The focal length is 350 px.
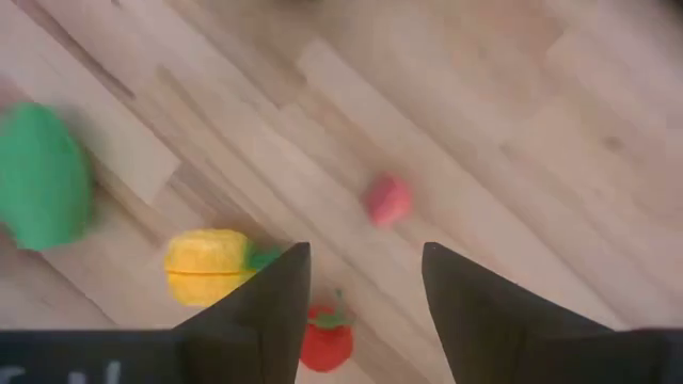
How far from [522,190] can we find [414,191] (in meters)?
0.07

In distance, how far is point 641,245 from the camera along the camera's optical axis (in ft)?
0.71

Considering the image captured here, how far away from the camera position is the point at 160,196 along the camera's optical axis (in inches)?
9.59

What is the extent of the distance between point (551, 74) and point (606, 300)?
149mm

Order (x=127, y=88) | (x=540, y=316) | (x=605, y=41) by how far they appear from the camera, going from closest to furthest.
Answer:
(x=540, y=316), (x=605, y=41), (x=127, y=88)

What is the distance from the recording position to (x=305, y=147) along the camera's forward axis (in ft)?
0.75

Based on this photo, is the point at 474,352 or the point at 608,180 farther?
the point at 608,180

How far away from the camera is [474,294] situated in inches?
2.94

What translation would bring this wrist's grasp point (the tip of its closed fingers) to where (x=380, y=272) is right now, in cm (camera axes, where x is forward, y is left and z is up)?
(12.6, -1.7, -3.4)

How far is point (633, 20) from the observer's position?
0.20 meters

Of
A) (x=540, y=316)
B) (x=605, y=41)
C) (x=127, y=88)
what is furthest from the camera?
(x=127, y=88)

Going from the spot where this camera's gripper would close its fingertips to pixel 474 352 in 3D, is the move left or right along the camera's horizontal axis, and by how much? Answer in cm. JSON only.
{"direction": "right", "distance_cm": 1.9}

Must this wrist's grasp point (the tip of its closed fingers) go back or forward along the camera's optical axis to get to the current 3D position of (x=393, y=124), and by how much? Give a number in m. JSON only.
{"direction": "forward", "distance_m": 0.110}

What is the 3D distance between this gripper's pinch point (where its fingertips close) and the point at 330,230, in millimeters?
126

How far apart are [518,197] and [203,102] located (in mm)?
214

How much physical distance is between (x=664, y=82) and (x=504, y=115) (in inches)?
3.54

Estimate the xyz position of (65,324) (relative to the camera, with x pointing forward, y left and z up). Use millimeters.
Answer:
(270, 215, -102)

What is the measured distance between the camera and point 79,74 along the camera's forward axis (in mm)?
237

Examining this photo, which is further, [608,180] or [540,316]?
[608,180]

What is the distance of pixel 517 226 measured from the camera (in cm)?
22.2

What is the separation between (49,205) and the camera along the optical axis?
213 millimetres

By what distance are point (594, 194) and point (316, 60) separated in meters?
0.19

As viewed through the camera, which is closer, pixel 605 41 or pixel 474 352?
pixel 474 352

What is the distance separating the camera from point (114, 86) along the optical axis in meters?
0.24

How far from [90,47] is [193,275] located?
6.81 inches

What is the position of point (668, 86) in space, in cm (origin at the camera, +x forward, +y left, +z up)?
(20.0, -19.2, 6.3)

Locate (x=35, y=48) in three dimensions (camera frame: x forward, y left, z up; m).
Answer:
(0.238, 0.210, 0.102)
